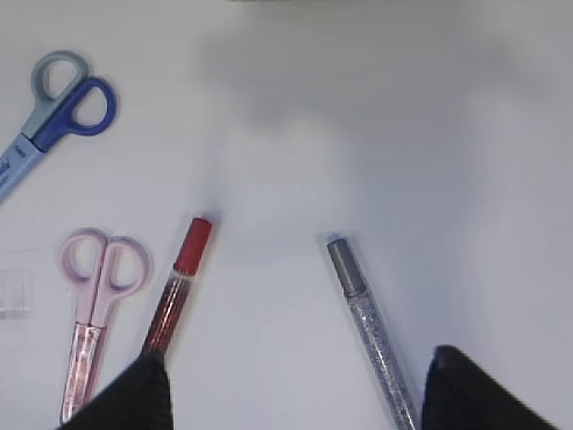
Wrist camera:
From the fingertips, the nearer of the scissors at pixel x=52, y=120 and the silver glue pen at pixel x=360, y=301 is the silver glue pen.
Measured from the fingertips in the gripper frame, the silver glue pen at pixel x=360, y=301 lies 4.1 cm to the right, 9.0 cm down and 18.1 cm forward.
